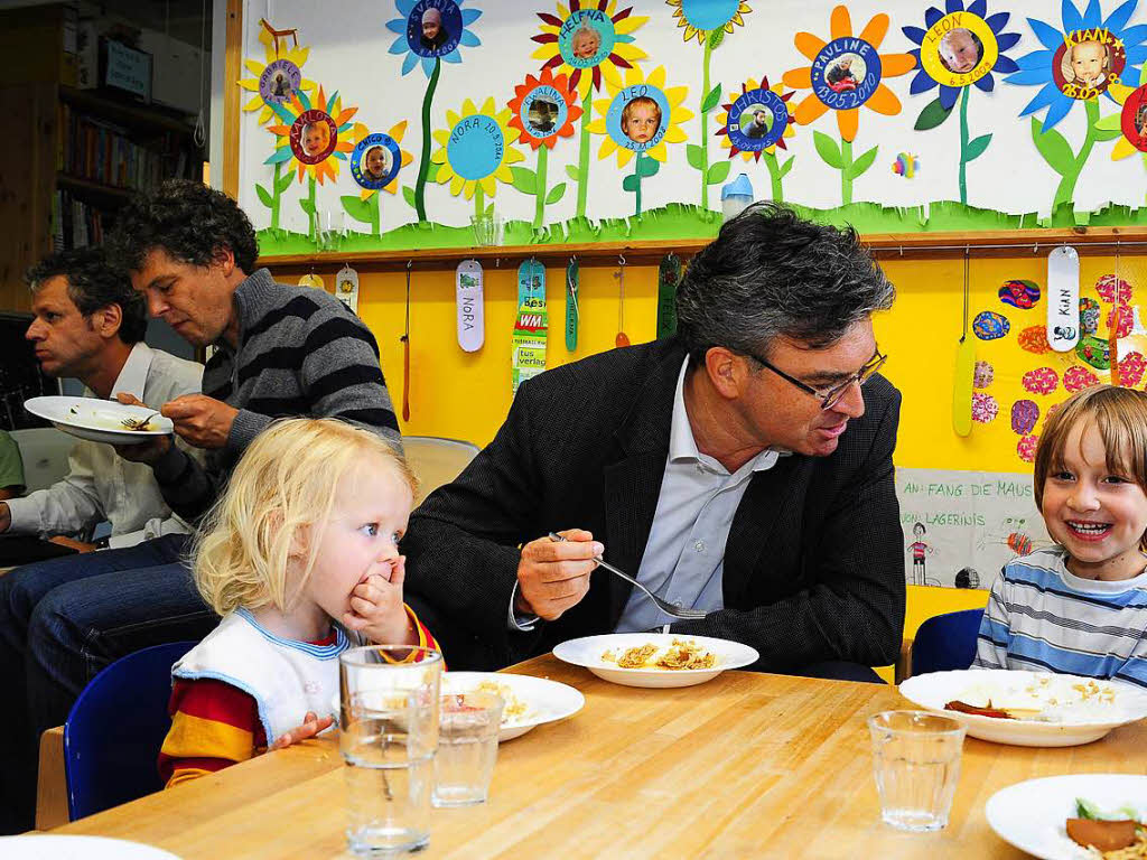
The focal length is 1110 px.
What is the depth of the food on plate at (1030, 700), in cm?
131.5
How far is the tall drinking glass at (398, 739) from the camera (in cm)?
82.4
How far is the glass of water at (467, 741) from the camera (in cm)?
93.8
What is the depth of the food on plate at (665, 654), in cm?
148.0
